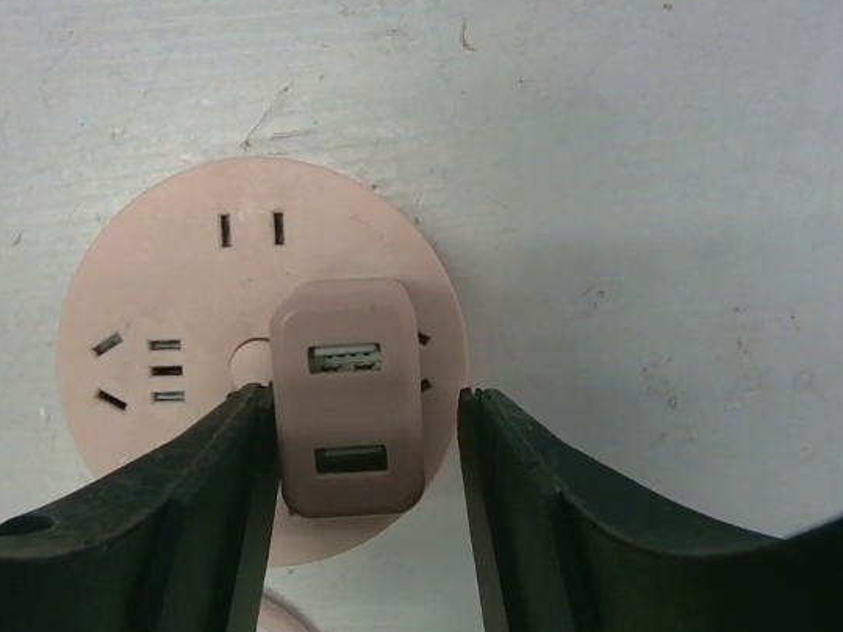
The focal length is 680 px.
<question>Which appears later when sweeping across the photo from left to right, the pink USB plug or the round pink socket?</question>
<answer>the pink USB plug</answer>
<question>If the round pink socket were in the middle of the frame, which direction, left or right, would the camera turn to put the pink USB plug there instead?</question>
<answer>right</answer>
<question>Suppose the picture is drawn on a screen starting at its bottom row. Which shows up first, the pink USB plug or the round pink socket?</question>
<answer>the pink USB plug</answer>
